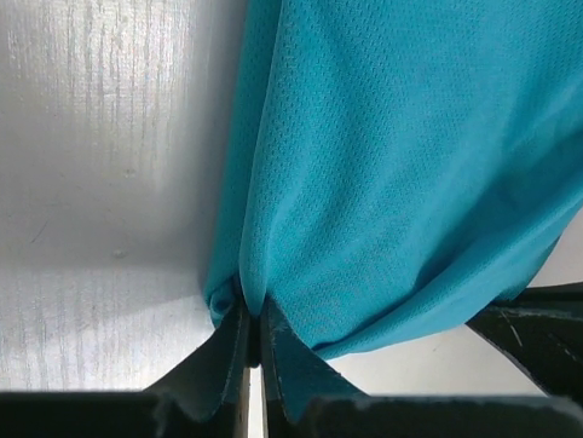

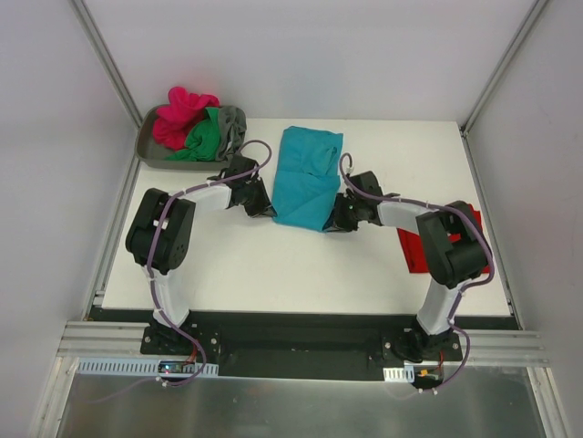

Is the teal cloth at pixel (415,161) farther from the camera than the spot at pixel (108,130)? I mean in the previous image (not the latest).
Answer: Yes.
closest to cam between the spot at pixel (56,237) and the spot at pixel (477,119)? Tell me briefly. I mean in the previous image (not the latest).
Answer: The spot at pixel (56,237), it seems.
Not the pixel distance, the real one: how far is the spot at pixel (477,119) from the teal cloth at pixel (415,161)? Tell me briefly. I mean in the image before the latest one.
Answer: About 3.0 cm, straight-line.
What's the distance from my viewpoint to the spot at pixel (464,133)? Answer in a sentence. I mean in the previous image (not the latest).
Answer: I'd estimate 17.0 cm.
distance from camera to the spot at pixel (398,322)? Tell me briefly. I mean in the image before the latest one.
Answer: 19.0 cm, roughly.
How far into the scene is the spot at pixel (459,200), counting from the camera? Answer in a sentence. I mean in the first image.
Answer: I'd estimate 19.0 cm.
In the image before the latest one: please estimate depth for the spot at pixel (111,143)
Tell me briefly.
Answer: Close to 11.5 cm.
